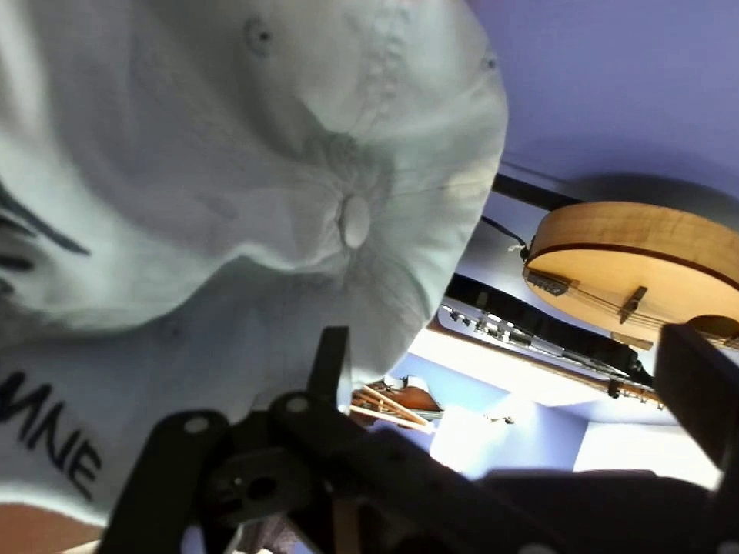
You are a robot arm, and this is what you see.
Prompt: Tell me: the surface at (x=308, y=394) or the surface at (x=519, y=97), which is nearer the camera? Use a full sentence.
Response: In the depth comparison of the surface at (x=308, y=394) and the surface at (x=519, y=97), the closer one is the surface at (x=308, y=394).

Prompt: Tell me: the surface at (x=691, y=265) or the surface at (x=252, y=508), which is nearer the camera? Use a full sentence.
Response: In the depth comparison of the surface at (x=691, y=265) and the surface at (x=252, y=508), the closer one is the surface at (x=252, y=508).

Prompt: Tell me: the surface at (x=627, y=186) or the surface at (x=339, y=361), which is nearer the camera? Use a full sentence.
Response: In the depth comparison of the surface at (x=627, y=186) and the surface at (x=339, y=361), the closer one is the surface at (x=339, y=361).

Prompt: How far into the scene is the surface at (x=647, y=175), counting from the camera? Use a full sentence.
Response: The camera sees the surface at (x=647, y=175) at a depth of 61.1 centimetres.

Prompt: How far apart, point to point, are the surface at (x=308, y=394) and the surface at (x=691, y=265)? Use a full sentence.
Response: The segment joining the surface at (x=308, y=394) and the surface at (x=691, y=265) has a length of 56.1 centimetres.

